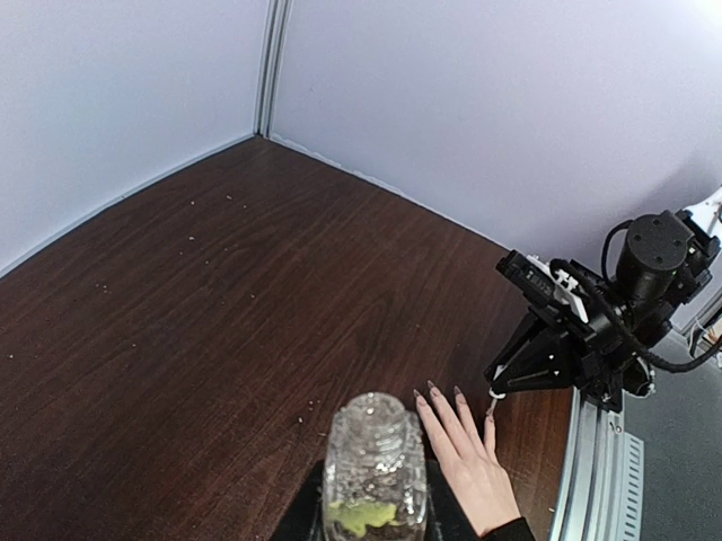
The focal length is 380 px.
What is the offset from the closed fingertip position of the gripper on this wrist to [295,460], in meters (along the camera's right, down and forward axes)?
(-0.068, 0.104, 0.212)

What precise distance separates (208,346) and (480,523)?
0.309 meters

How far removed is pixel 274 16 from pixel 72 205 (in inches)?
20.02

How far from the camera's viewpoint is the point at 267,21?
1.997 feet

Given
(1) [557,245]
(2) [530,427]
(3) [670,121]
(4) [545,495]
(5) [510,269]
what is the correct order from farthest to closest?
(1) [557,245] → (3) [670,121] → (2) [530,427] → (4) [545,495] → (5) [510,269]

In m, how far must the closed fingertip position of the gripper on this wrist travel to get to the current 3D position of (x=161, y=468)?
0.270

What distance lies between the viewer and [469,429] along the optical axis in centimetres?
34.6

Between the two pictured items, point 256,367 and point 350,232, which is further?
point 350,232

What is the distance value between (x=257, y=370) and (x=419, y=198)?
0.485 meters

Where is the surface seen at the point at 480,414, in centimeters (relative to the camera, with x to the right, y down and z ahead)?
(11.9, 14.4, 38.4)

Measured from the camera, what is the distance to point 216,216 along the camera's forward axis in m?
0.517

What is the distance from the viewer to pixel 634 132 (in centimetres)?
47.8

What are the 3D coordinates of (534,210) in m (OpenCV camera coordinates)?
(0.293, -0.128, 0.630)

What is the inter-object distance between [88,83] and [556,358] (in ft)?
2.138

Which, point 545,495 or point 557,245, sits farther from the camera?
point 557,245

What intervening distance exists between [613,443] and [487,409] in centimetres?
19.3

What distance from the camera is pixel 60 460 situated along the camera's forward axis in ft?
0.763

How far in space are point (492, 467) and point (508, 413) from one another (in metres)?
0.094

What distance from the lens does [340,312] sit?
0.444m

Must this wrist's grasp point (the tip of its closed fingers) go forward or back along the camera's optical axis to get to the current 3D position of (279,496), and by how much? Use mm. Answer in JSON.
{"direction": "forward", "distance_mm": 184}

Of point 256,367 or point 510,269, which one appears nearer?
point 510,269

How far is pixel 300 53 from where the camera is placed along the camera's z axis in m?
0.652

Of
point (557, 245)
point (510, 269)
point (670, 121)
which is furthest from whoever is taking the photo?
point (557, 245)

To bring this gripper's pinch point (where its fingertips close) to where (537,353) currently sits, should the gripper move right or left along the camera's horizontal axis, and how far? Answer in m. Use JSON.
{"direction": "right", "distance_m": 0.151}

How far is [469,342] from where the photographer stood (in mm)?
458

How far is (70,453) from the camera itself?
0.241m

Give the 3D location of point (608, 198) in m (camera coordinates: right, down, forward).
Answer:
(0.408, -0.142, 0.554)
